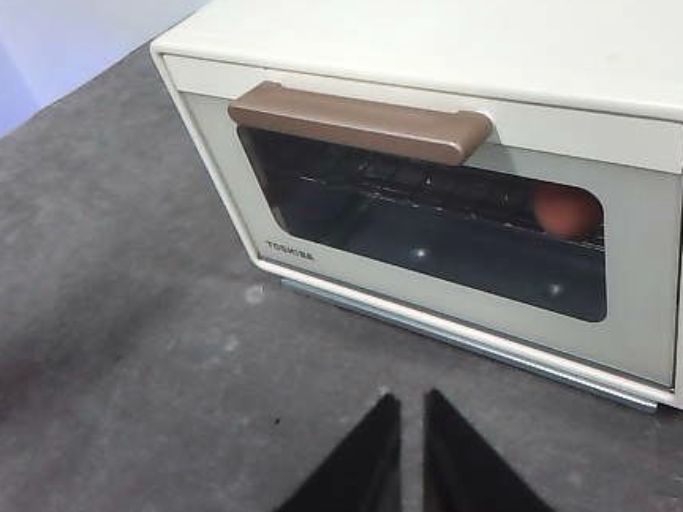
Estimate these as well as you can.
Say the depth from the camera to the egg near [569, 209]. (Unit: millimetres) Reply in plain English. Somewhere near 335 mm.
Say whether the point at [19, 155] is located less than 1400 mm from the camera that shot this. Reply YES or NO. YES
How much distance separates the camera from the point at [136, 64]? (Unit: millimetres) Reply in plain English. It's about 917 mm away.
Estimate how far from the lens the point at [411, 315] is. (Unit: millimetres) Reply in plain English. It's about 456 mm away.
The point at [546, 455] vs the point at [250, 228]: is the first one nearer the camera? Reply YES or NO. YES
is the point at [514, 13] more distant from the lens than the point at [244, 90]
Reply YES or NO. NO
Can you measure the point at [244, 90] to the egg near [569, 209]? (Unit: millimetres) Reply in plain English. I get 188 mm.
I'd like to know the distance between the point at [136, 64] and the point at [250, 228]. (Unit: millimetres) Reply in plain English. Close to 497 mm.
